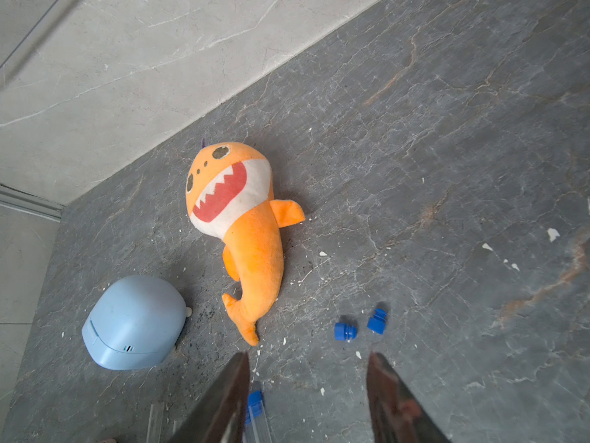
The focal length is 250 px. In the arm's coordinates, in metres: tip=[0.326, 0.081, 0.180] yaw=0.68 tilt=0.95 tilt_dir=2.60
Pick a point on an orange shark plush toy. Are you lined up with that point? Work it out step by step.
Orange shark plush toy: at (236, 211)
Going straight down, the gripper lands at: (387, 347)
Error right in the image ≈ -0.134 m
Error up in the image ≈ 0.125 m
Image right, in the arm's axes = (cos(yaw), sin(yaw)) = (cos(0.68), sin(0.68)) = (0.778, 0.629)
Image up, in the arm's axes = (-sin(yaw), cos(yaw)) = (-0.629, 0.778)
Move = error right × image right + error up × image up = -0.134 × (0.778, 0.629) + 0.125 × (-0.629, 0.778) = (-0.183, 0.013) m
Goal = tip + move = (0.326, 0.081) + (-0.183, 0.013) = (0.143, 0.094) m
Distance to move = √((-0.183)² + 0.013²) = 0.183 m
Lined up (within 0.02 m)? 0.183 ≥ 0.02, so no
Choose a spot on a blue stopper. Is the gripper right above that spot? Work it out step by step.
Blue stopper: at (376, 323)
Going straight down, the gripper lands at: (387, 347)
Error right in the image ≈ -0.008 m
Error up in the image ≈ 0.019 m
Image right, in the arm's axes = (cos(yaw), sin(yaw)) = (cos(0.68), sin(0.68)) = (0.778, 0.629)
Image up, in the arm's axes = (-sin(yaw), cos(yaw)) = (-0.629, 0.778)
Move = error right × image right + error up × image up = -0.008 × (0.778, 0.629) + 0.019 × (-0.629, 0.778) = (-0.018, 0.010) m
Goal = tip + move = (0.326, 0.081) + (-0.018, 0.010) = (0.308, 0.091) m
Distance to move = √((-0.018)² + 0.010²) = 0.021 m
Lined up (within 0.02 m)? 0.021 ≥ 0.02, so no
